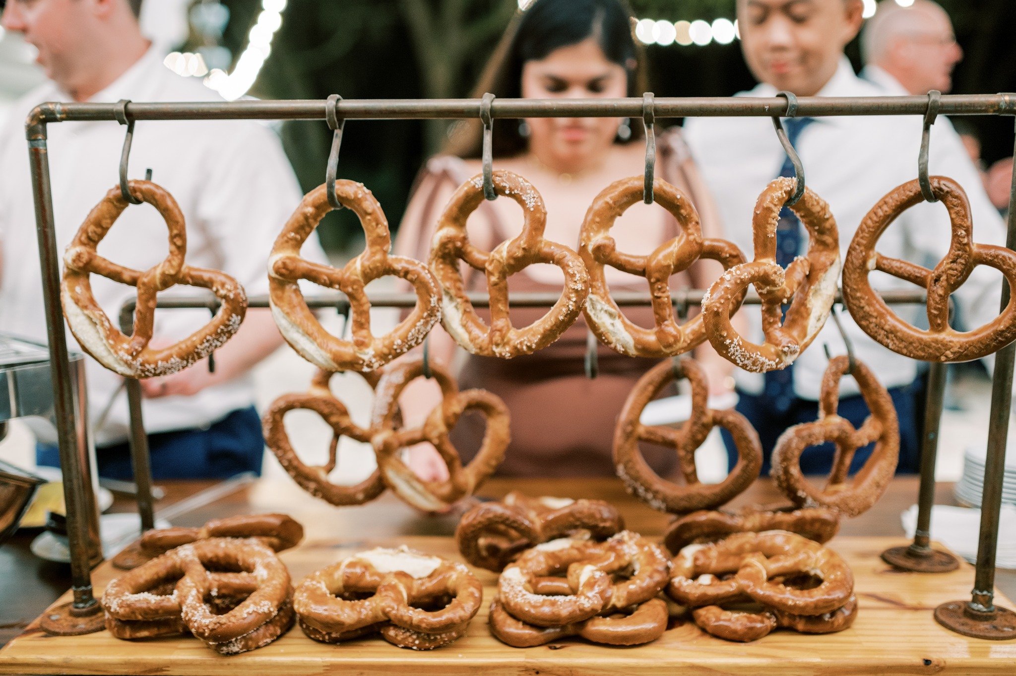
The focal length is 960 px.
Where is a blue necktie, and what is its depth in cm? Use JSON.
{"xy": [785, 259], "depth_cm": 122.8}
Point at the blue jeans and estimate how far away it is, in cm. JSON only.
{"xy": [186, 451], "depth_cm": 126.1}
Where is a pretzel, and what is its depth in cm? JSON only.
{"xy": [147, 289], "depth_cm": 74.3}
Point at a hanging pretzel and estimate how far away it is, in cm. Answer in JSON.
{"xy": [777, 284], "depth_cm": 70.1}
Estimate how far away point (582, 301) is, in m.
0.70
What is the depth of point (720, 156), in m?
1.37
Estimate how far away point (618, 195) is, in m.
0.72
